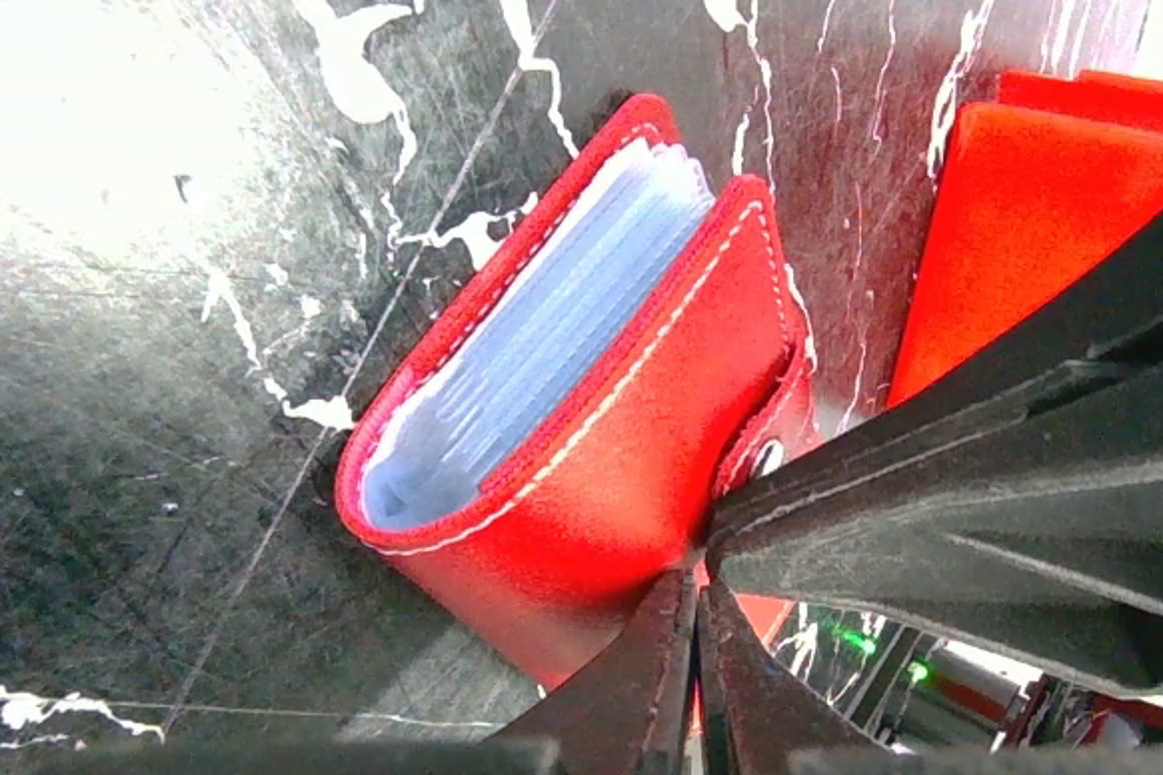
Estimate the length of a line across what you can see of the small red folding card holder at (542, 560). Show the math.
Physical size ≈ 6.9 cm
Edge pixels: (437, 597), (772, 210)
Size in the image = √((772 - 437)² + (597 - 210)²) = 512 px
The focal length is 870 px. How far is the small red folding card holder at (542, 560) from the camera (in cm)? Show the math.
Depth = focal length × physical size / size in the image = 870 × 6.9 / 512 = 11.7 cm
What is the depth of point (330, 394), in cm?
10.5
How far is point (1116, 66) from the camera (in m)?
0.396
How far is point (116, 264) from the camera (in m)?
0.080
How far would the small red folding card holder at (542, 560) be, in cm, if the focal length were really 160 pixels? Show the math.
Depth = focal length × physical size / size in the image = 160 × 6.9 / 512 = 2.2 cm
